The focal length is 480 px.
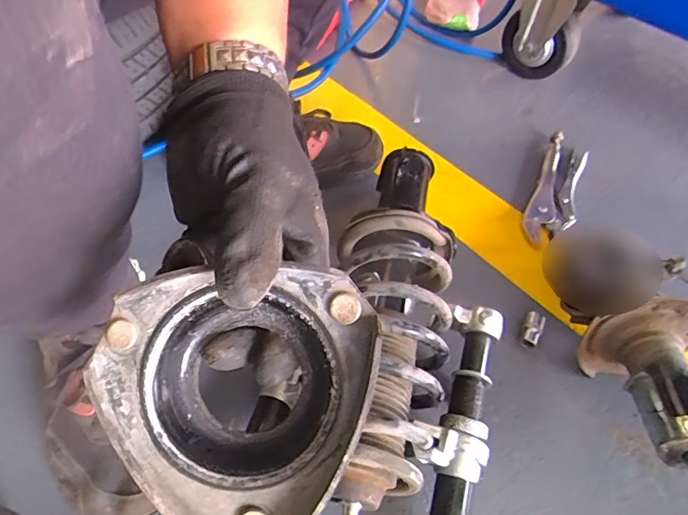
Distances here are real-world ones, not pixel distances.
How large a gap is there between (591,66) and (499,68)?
0.236 meters

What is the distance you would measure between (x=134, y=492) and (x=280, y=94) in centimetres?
34.0

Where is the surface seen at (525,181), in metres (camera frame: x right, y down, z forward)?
(0.275, -0.116, 0.747)

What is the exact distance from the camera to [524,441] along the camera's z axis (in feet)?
1.616

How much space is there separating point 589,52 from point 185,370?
110.7 cm

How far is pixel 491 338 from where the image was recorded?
0.470 metres

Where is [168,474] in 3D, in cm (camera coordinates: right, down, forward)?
(-8.0, 9.9, 21.6)

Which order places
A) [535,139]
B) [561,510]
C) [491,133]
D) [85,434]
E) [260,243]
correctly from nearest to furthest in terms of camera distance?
[260,243] < [85,434] < [561,510] < [535,139] < [491,133]

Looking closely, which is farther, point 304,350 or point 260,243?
point 304,350

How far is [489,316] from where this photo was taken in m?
0.469

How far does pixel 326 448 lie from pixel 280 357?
4.6 cm

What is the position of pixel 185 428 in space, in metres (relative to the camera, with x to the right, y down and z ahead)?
(-0.077, 0.083, 0.231)

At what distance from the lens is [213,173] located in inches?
8.67

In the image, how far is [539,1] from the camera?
809mm

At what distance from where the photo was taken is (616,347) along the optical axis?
0.501 metres

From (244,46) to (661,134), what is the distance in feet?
2.549

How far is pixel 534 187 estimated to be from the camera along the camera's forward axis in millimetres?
710

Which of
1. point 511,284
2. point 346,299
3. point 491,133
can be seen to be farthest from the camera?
point 491,133

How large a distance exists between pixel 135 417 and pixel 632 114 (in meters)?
0.925

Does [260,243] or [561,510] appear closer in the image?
[260,243]

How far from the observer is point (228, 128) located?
0.737 feet

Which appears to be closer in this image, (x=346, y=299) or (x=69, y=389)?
(x=346, y=299)

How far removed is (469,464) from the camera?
412 mm
